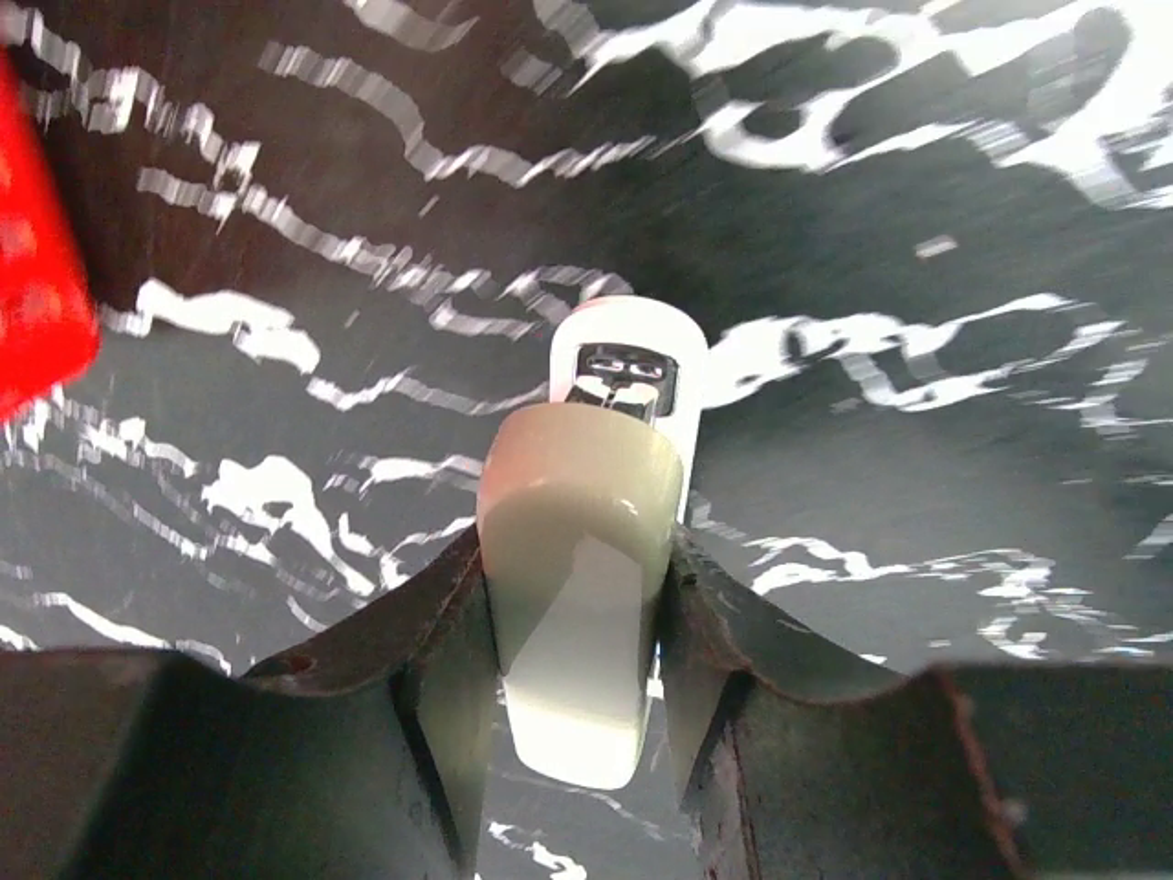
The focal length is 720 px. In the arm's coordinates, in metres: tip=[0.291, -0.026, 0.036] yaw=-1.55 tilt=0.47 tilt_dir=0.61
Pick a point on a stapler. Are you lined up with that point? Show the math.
Stapler: pixel (585, 495)
Going straight down, the gripper lands at: (579, 539)
Gap right in the picture ≈ 0.013 m
Gap up in the picture ≈ 0.037 m
Picture right, in the arm's axes = (cos(yaw), sin(yaw)) = (cos(-1.55), sin(-1.55)) = (0.021, -1.000)
Picture up, in the arm's axes = (-sin(yaw), cos(yaw)) = (1.000, 0.021)
Move = gap right × picture right + gap up × picture up = 0.013 × (0.021, -1.000) + 0.037 × (1.000, 0.021) = (0.037, -0.012) m
Goal = tip + move = (0.291, -0.026) + (0.037, -0.012) = (0.328, -0.038) m
Distance to move = √(0.037² + (-0.012)²) = 0.039 m
Lined up (within 0.02 m)? 0.039 ≥ 0.02, so no
